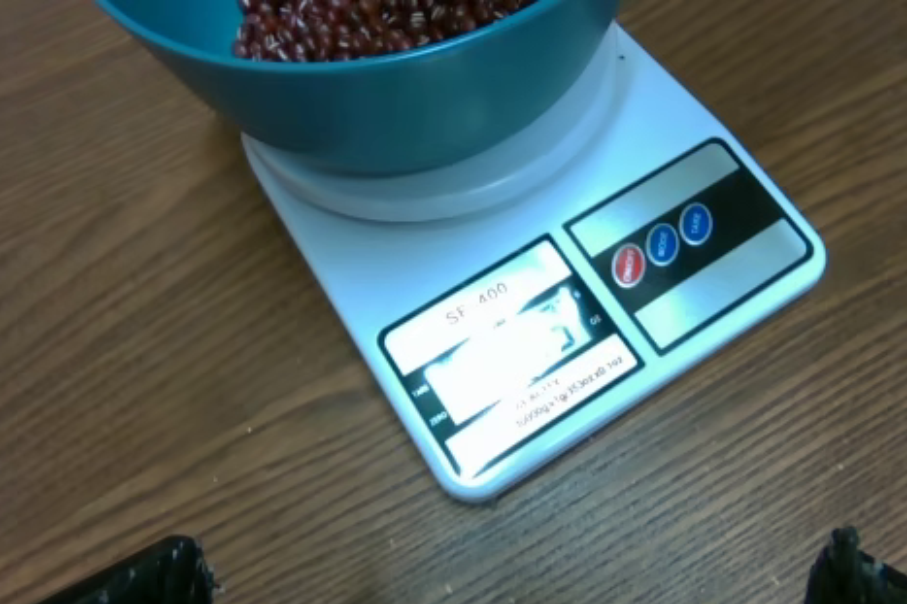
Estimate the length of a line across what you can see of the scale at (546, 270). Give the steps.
Real span ~ 15.0 cm
Edge pixels: (348, 330), (707, 112)
Apparent span = sqrt((707 - 348)**2 + (330 - 112)**2) = 420 px
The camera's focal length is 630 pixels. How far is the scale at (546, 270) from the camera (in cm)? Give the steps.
Distance = focal length * real span / apparent span = 630 * 15.0 / 420 = 22.5 cm
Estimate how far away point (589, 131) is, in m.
0.218
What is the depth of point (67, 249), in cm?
25.1
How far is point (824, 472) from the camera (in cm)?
20.0
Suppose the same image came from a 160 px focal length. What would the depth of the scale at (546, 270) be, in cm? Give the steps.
Distance = focal length * real span / apparent span = 160 * 15.0 / 420 = 5.7 cm
